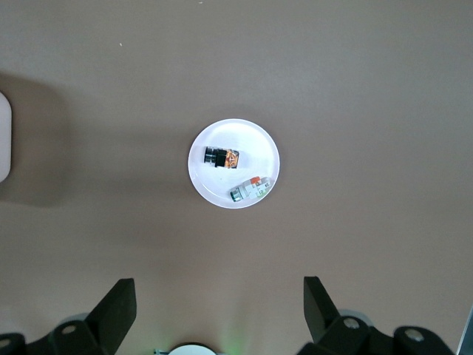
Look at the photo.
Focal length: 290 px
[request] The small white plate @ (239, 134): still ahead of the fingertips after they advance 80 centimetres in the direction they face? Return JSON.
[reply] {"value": false}
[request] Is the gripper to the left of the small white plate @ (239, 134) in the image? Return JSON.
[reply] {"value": true}
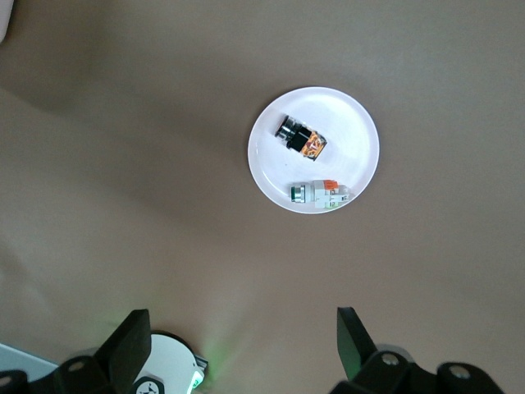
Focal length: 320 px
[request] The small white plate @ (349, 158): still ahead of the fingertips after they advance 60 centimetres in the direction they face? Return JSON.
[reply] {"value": false}
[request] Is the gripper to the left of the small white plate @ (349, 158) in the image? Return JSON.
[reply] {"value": true}
